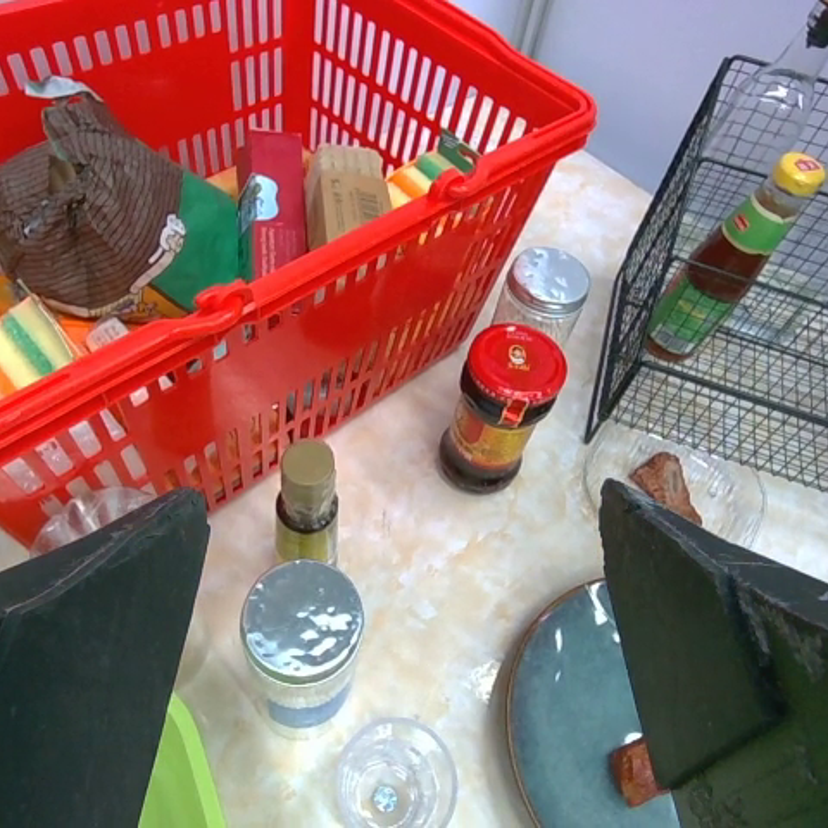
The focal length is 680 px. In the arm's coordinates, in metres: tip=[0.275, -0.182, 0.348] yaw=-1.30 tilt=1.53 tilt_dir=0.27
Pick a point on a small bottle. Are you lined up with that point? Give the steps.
Small bottle: pixel (307, 504)
Where the gripper would land if lowered straight down: (349, 778)
Gap right in the picture ≈ -0.033 m
Gap up in the picture ≈ 0.112 m
Picture right, in the arm's axes = (cos(yaw), sin(yaw)) = (cos(-1.30), sin(-1.30)) = (0.267, -0.964)
Picture up, in the arm's axes = (-sin(yaw), cos(yaw)) = (0.964, 0.267)
Move = gap right × picture right + gap up × picture up = -0.033 × (0.267, -0.964) + 0.112 × (0.964, 0.267) = (0.099, 0.062) m
Goal = tip + move = (0.275, -0.182) + (0.099, 0.062) = (0.374, -0.120) m
Length of the move = √(0.099² + 0.062²) = 0.117 m
Lined up (within 0.02 m)? 0.117 ≥ 0.02, so no
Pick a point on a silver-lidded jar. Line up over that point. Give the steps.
Silver-lidded jar: pixel (304, 608)
Where the gripper would land if lowered straight down: (349, 778)
Gap right in the picture ≈ -0.029 m
Gap up in the picture ≈ 0.046 m
Picture right, in the arm's axes = (cos(yaw), sin(yaw)) = (cos(-1.30), sin(-1.30)) = (0.267, -0.964)
Picture up, in the arm's axes = (-sin(yaw), cos(yaw)) = (0.964, 0.267)
Move = gap right × picture right + gap up × picture up = -0.029 × (0.267, -0.964) + 0.046 × (0.964, 0.267) = (0.037, 0.040) m
Goal = tip + move = (0.275, -0.182) + (0.037, 0.040) = (0.312, -0.142) m
Length of the move = √(0.037² + 0.040²) = 0.054 m
Already lined up (within 0.02 m)? 0.054 ≥ 0.02, so no
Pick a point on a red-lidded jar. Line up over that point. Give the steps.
Red-lidded jar: pixel (514, 370)
Where the gripper would land if lowered straight down: (349, 778)
Gap right in the picture ≈ 0.091 m
Gap up in the picture ≈ 0.216 m
Picture right, in the arm's axes = (cos(yaw), sin(yaw)) = (cos(-1.30), sin(-1.30)) = (0.267, -0.964)
Picture up, in the arm's axes = (-sin(yaw), cos(yaw)) = (0.964, 0.267)
Move = gap right × picture right + gap up × picture up = 0.091 × (0.267, -0.964) + 0.216 × (0.964, 0.267) = (0.233, -0.030) m
Goal = tip + move = (0.275, -0.182) + (0.233, -0.030) = (0.508, -0.212) m
Length of the move = √(0.233² + (-0.030)²) = 0.235 m
Already lined up (within 0.02 m)? 0.235 ≥ 0.02, so no
